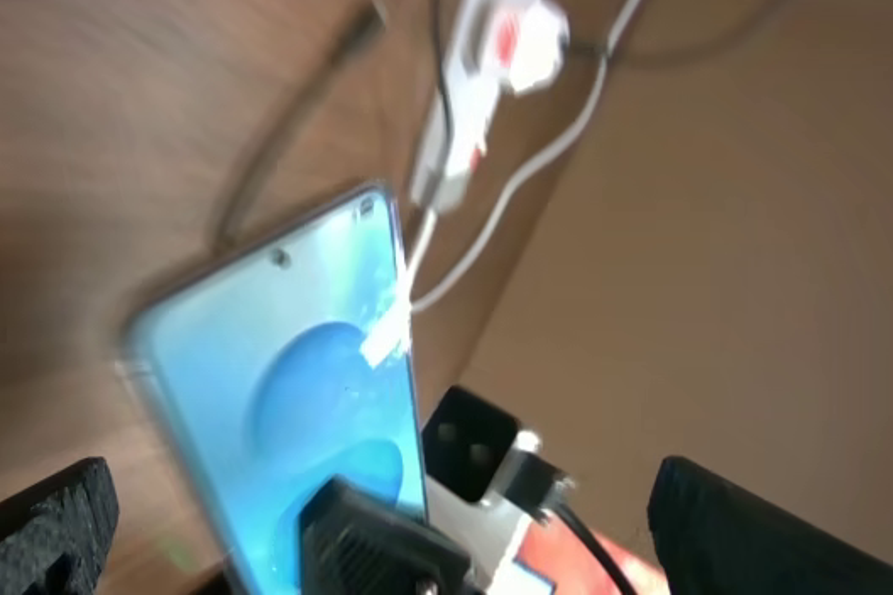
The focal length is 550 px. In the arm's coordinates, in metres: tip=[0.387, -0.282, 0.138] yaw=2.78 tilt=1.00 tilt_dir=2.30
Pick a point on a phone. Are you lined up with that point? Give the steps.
Phone: pixel (286, 411)
Going straight down, the gripper lands at: (208, 358)
Offset right in the picture ≈ 0.009 m
Offset up in the picture ≈ -0.027 m
Picture right, in the arm's axes = (cos(yaw), sin(yaw)) = (cos(2.78), sin(2.78)) = (-0.935, 0.354)
Picture up, in the arm's axes = (-sin(yaw), cos(yaw)) = (-0.354, -0.935)
Move = offset right · picture right + offset up · picture up = 0.009 · (-0.935, 0.354) + (-0.027) · (-0.354, -0.935) = (0.001, 0.028) m
New position = tip + move = (0.387, -0.282) + (0.001, 0.028) = (0.388, -0.254) m
Length of the move = √(0.001² + 0.028²) = 0.028 m
Lined up (within 0.02 m)? 0.028 ≥ 0.02, so no
